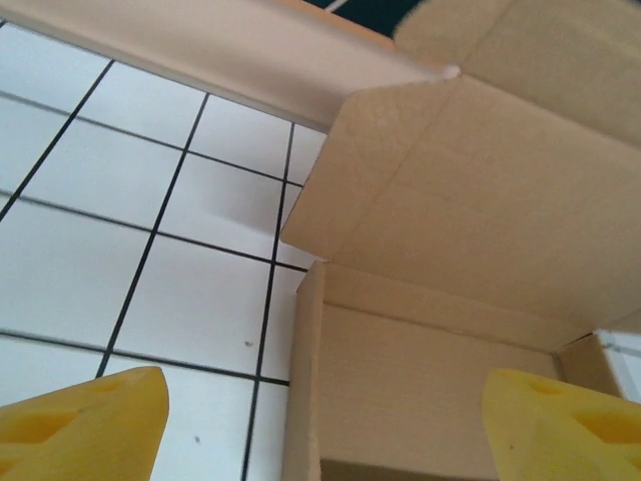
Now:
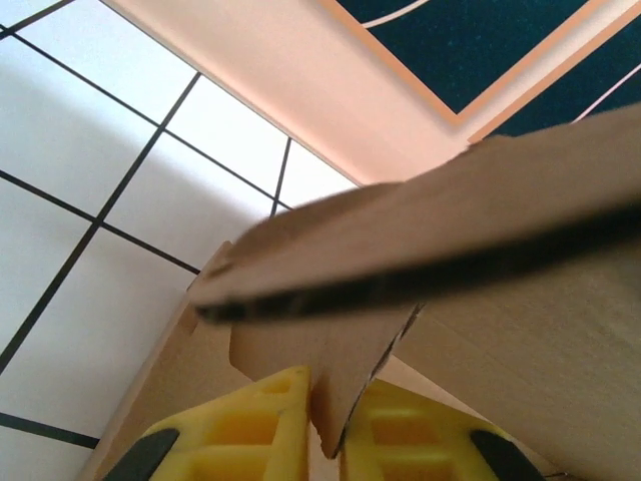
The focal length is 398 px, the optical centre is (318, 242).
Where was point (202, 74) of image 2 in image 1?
[211, 93]
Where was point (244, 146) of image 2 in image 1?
[253, 144]
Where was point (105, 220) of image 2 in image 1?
[159, 229]
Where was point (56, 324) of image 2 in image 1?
[142, 300]
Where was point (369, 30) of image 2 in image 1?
[332, 13]
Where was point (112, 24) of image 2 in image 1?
[136, 79]
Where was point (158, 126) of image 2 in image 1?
[183, 150]
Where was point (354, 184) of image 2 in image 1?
hidden
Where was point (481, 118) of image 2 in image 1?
hidden
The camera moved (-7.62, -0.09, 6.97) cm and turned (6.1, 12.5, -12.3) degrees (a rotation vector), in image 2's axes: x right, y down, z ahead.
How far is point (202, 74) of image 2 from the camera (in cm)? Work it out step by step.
In image 1: (211, 93)
Lens distortion: small
Without the rotation = (211, 93) rotated by (-6.1, -12.5, 12.3) degrees = (150, 101)
Disparity in x = 150 - 202 = -52 px
Pixels from centre = 150 - 318 = -168 px
Depth = (focal length * move right - pixels from centre * move ahead) / disparity = (398 * (-7.62) - (-168) * 6.97) / (-52) = (-3032.76 - (-1170.96)) / (-52) = -1861.8 / (-52) = 35.8 cm
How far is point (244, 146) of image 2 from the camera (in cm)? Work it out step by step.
In image 1: (253, 144)
Lens distortion: small
Without the rotation = (253, 144) rotated by (-6.1, -12.5, 12.3) degrees = (182, 162)
Disparity in x = 182 - 244 = -62 px
Pixels from centre = 182 - 318 = -136 px
Depth = (focal length * move right - pixels from centre * move ahead) / disparity = (398 * (-7.62) - (-136) * 6.97) / (-62) = (-3032.76 - (-947.92)) / (-62) = -2084.84 / (-62) = 33.6 cm
